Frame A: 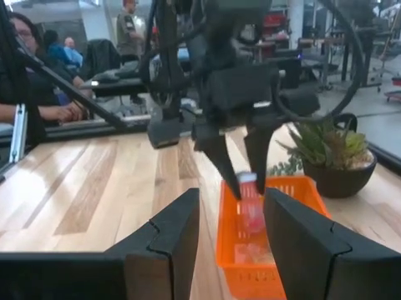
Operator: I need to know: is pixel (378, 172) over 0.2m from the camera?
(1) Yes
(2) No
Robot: 1
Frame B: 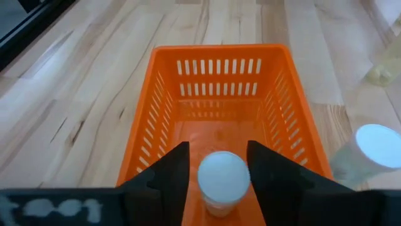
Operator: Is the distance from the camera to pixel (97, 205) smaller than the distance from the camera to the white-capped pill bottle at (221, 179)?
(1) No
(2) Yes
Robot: 2
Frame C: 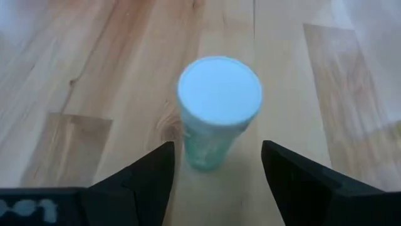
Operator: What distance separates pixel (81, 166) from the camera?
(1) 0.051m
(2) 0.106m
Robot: 2
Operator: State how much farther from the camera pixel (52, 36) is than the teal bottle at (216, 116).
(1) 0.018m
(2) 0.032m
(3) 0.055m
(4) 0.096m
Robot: 4
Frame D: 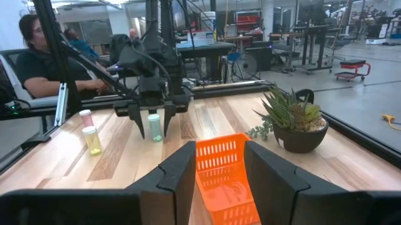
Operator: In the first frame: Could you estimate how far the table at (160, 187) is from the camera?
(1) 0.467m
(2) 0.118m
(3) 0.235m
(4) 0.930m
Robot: 1
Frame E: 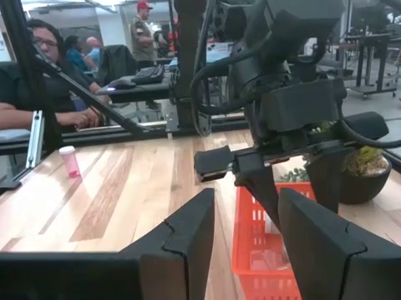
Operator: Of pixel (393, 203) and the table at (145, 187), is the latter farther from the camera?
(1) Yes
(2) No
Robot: 1
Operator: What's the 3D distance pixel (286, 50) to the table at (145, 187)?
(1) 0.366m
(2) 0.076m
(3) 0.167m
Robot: 1
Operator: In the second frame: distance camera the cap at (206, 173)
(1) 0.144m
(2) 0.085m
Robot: 2
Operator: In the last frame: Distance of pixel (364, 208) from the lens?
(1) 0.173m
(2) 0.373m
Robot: 2
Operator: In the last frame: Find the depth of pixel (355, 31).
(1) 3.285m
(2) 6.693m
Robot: 1
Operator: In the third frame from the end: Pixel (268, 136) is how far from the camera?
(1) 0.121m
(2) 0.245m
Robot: 1
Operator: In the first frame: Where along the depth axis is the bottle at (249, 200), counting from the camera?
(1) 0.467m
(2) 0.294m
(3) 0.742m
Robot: 2
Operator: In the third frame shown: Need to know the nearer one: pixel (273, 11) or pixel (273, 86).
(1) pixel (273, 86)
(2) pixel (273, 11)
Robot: 1
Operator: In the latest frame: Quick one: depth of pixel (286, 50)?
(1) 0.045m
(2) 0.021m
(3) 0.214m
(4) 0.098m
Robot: 3
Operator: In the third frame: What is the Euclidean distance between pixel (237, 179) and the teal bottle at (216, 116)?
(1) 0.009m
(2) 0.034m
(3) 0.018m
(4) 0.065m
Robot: 4
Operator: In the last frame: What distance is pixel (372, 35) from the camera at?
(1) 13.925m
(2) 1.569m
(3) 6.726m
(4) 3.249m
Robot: 4
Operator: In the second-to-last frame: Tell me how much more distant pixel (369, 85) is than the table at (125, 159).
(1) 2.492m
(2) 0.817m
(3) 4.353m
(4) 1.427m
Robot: 1
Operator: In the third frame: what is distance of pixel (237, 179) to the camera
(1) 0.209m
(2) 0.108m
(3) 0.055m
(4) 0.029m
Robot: 2
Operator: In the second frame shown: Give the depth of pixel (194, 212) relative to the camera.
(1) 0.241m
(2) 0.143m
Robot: 2
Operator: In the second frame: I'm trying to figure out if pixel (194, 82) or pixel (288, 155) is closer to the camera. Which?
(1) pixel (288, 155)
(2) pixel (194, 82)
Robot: 1
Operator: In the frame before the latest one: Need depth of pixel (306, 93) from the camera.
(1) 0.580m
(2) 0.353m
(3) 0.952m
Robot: 1
